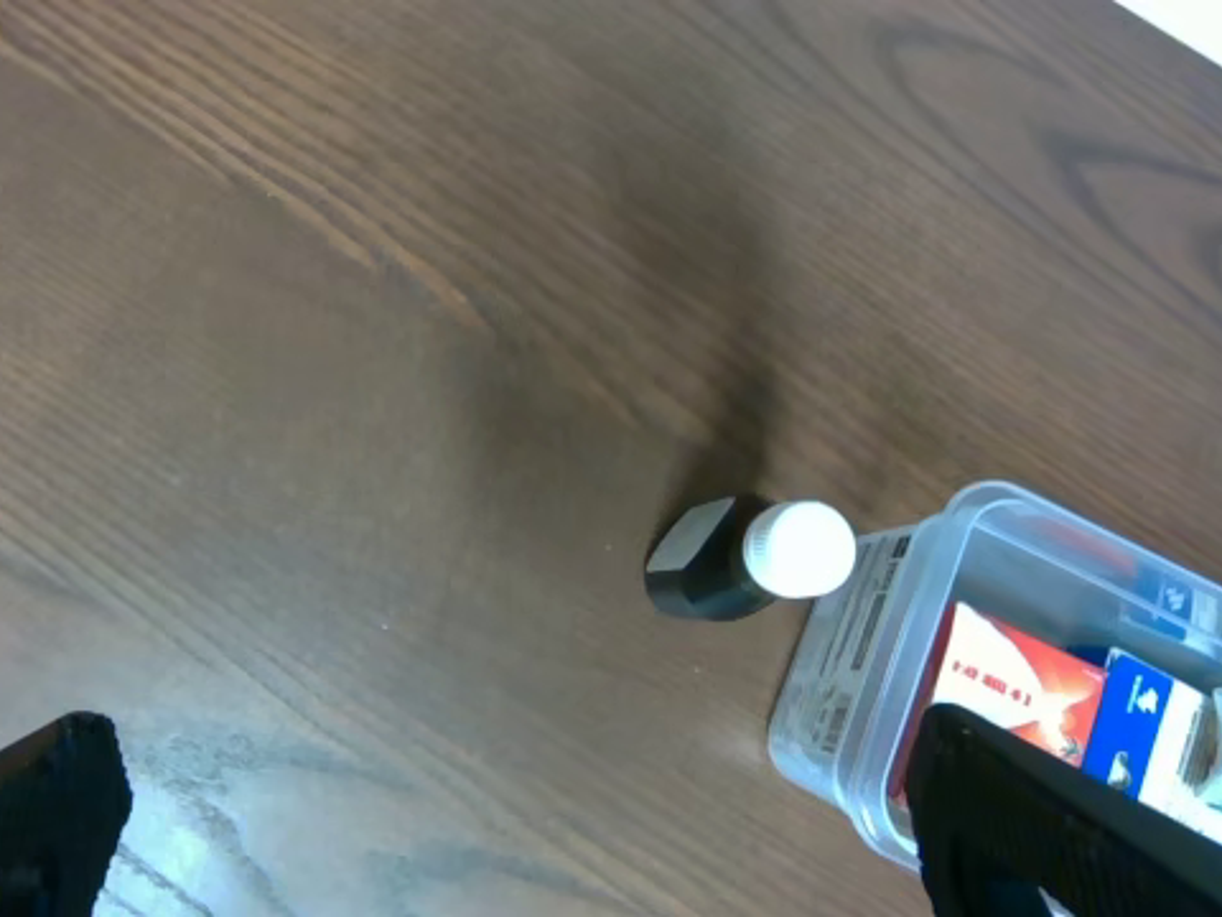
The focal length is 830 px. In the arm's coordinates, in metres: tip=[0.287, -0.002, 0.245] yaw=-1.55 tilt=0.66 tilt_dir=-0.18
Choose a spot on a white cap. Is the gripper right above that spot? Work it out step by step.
White cap: at (800, 548)
Where the gripper would land: (401, 651)
Offset right in the image ≈ 0.118 m
Offset up in the image ≈ 0.037 m
Image right, in the arm's axes = (cos(yaw), sin(yaw)) = (cos(-1.55), sin(-1.55)) = (0.021, -1.000)
Image up, in the arm's axes = (-sin(yaw), cos(yaw)) = (1.000, 0.021)
Move = offset right · image right + offset up · image up = 0.118 · (0.021, -1.000) + 0.037 · (1.000, 0.021) = (0.039, -0.117) m
New position = tip + move = (0.287, -0.002) + (0.039, -0.117) = (0.326, -0.119) m
Distance to move = √(0.039² + (-0.117)²) = 0.123 m
Lined up (within 0.02 m)? 0.123 ≥ 0.02, so no
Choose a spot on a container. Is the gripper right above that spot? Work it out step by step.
Container: at (1009, 556)
Where the gripper would land: (401, 651)
Offset right in the image ≈ 0.231 m
Offset up in the image ≈ 0.038 m
Image right, in the arm's axes = (cos(yaw), sin(yaw)) = (cos(-1.55), sin(-1.55)) = (0.021, -1.000)
Image up, in the arm's axes = (-sin(yaw), cos(yaw)) = (1.000, 0.021)
Move = offset right · image right + offset up · image up = 0.231 · (0.021, -1.000) + 0.038 · (1.000, 0.021) = (0.043, -0.230) m
New position = tip + move = (0.287, -0.002) + (0.043, -0.230) = (0.330, -0.232) m
Distance to move = √(0.043² + (-0.230)²) = 0.234 m
Lined up (within 0.02 m)? 0.234 ≥ 0.02, so no
